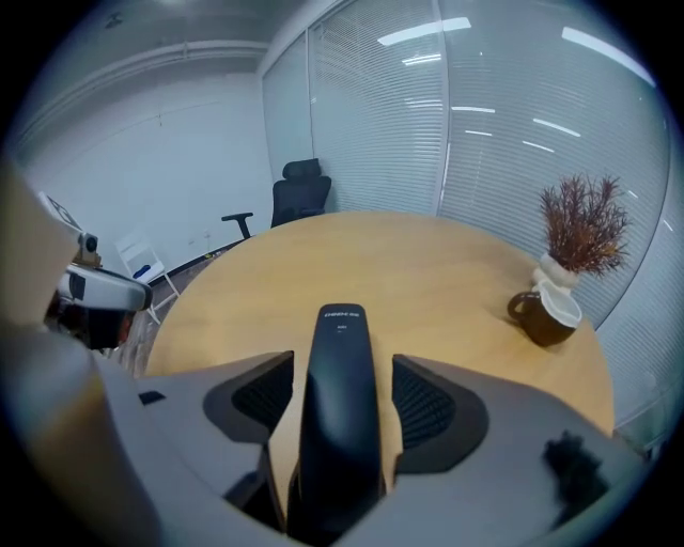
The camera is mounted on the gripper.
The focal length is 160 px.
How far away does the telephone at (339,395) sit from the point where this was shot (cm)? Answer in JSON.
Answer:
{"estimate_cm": 8.6}
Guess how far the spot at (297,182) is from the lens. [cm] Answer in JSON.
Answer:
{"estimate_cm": 115.1}
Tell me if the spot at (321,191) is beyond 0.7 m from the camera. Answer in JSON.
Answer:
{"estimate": true}
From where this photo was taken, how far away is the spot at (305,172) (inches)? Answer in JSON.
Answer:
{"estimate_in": 45.1}
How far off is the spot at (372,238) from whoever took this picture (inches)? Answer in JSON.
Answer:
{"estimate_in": 17.6}
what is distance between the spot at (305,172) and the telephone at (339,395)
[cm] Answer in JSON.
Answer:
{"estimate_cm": 141.6}
